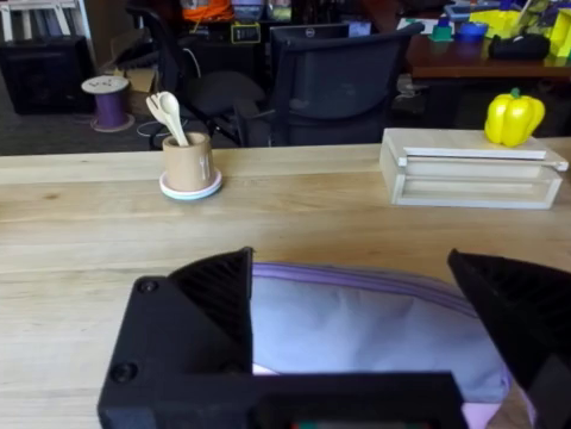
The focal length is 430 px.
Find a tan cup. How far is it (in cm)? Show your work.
Pixel: (190, 172)
Endpoints: (164, 164), (211, 160)
Size in the image = sqrt((211 - 164)^2 + (164 - 160)^2) = 47 px
Real size ≈ 5.7 cm
Distance = focal length * real size / size in the image = 430 * 5.7 / 47 = 52.1 cm
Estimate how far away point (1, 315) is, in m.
0.37
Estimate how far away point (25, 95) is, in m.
3.04
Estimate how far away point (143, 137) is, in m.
2.54
